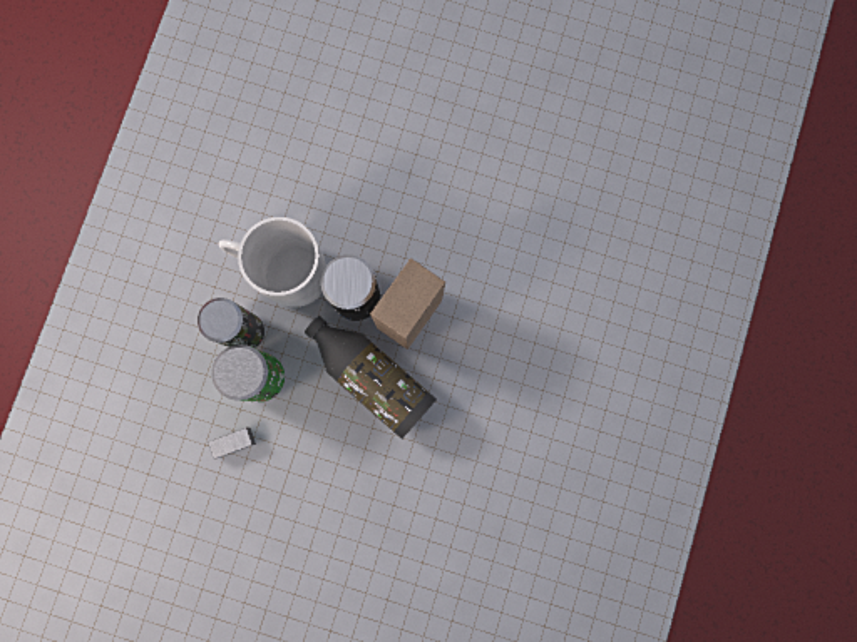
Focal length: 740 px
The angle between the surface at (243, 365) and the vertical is 90 degrees.
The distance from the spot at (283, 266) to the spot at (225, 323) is 167 millimeters.
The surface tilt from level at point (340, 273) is 0 degrees.
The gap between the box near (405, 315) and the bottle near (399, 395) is 19 millimeters.
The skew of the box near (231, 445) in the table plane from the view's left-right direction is 20 degrees.
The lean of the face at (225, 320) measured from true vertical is 90 degrees.
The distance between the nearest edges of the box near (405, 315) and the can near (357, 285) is 16 millimeters.
